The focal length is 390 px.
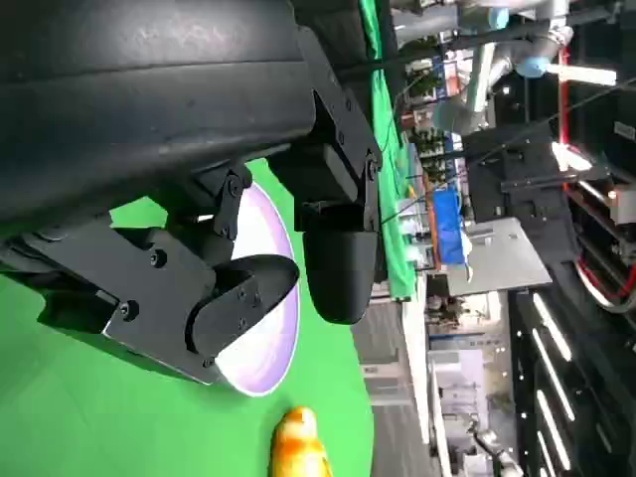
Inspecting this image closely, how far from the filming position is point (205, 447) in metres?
0.297

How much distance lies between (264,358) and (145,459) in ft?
0.520

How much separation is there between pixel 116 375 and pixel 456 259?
3.834ft

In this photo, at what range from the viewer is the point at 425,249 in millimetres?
1249

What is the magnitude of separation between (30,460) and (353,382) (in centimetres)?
60.4

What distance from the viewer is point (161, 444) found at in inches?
10.03

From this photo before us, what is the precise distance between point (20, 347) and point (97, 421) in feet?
0.204

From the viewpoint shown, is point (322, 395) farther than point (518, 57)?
No

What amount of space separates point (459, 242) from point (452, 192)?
0.159 metres

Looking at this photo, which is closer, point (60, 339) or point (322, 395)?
point (60, 339)

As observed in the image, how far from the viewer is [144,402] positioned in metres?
0.246

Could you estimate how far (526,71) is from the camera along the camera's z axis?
169.2 cm

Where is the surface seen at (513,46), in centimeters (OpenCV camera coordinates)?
(82.2, -84.3, 167.7)

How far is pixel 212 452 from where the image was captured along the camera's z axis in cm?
30.4

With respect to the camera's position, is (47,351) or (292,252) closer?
(47,351)

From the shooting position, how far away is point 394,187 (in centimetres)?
114.0

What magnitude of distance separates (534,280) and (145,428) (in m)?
1.502

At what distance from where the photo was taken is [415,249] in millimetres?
1244

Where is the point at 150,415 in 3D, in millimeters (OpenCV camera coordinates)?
(-111, 113, 249)

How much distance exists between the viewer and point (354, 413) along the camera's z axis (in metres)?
0.704

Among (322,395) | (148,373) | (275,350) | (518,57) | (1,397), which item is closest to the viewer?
(1,397)

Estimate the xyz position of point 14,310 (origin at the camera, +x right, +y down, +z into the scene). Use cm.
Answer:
(-14.3, 3.3, 17.9)

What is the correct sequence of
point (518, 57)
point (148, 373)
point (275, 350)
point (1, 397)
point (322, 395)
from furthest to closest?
1. point (518, 57)
2. point (322, 395)
3. point (275, 350)
4. point (148, 373)
5. point (1, 397)
